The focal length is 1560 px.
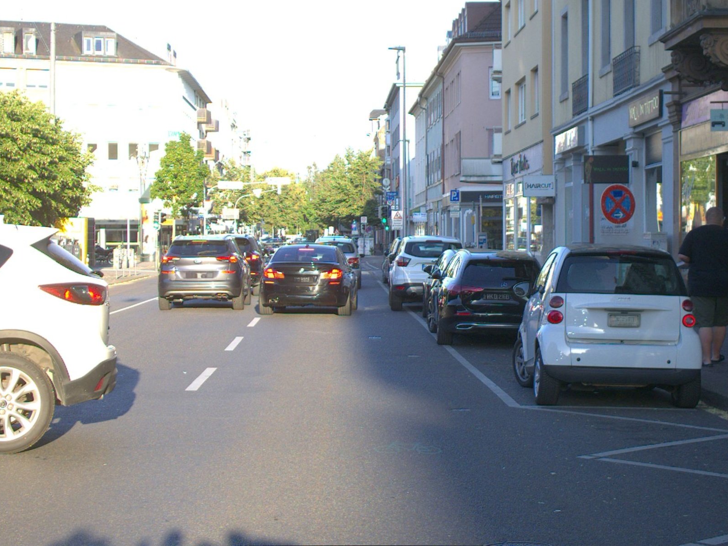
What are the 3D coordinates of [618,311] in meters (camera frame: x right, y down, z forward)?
(2.40, 0.36, 14.76)

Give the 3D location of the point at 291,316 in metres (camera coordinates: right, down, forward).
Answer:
(-1.47, 0.88, 31.71)

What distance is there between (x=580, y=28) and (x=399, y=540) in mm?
36049

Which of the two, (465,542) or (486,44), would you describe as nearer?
(465,542)

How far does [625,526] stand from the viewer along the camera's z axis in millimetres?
8733

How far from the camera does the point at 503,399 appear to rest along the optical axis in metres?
16.0

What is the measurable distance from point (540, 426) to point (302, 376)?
531 centimetres

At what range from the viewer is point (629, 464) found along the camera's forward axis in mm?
11252

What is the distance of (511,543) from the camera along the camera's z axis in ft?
27.1

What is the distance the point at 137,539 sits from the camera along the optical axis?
8.16 m

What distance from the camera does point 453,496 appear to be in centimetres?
973

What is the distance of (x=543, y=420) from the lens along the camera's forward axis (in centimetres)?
1412

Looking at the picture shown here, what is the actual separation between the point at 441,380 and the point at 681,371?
4093 mm

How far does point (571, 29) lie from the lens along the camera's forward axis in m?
43.8

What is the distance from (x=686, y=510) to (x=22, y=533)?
3.91 m

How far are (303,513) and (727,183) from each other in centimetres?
1758

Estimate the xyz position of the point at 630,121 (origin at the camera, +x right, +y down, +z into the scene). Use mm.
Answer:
(5932, -3353, 34765)

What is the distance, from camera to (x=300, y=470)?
10792 mm

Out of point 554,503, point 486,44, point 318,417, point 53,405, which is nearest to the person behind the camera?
point 554,503

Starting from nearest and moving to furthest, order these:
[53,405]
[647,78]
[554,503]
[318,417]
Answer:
[554,503] → [53,405] → [318,417] → [647,78]

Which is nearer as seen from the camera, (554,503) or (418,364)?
(554,503)

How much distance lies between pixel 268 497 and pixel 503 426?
445cm
